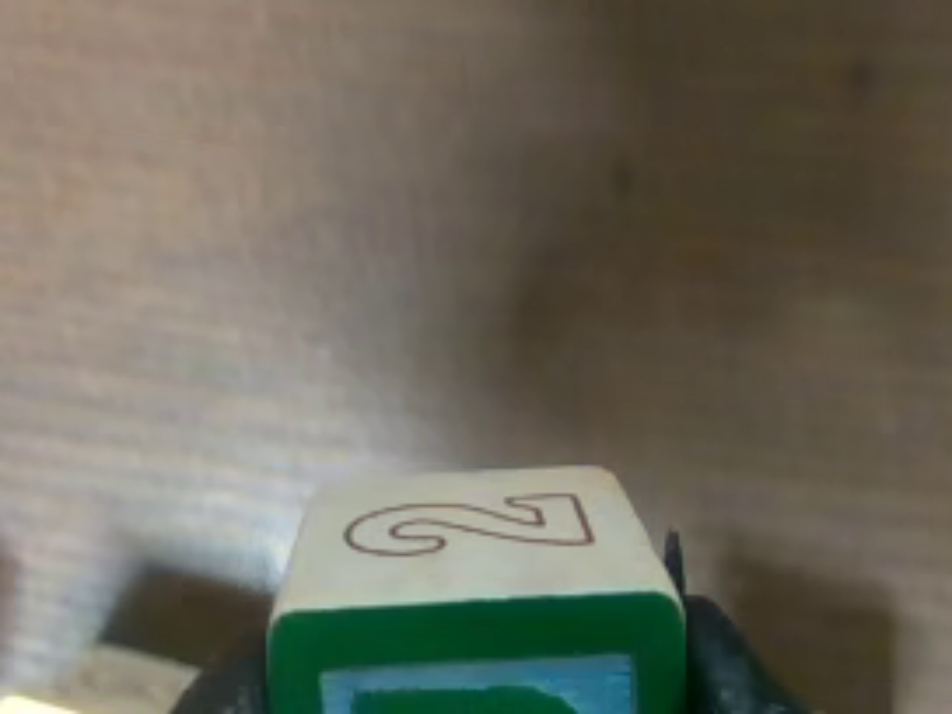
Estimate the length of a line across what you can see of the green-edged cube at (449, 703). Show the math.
Physical span: about 2.9 cm
Endpoints: (271, 703), (684, 703)
Apparent span = 684 - 271 = 413 px
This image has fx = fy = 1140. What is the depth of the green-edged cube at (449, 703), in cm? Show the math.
Depth = focal length * physical span / apparent span = 1140 * 2.9 / 413 = 8.0 cm
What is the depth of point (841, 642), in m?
0.17
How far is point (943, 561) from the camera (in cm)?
16.5
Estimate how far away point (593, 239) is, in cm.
17.3
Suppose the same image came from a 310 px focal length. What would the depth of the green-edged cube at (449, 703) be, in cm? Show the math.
Depth = focal length * physical span / apparent span = 310 * 2.9 / 413 = 2.2 cm
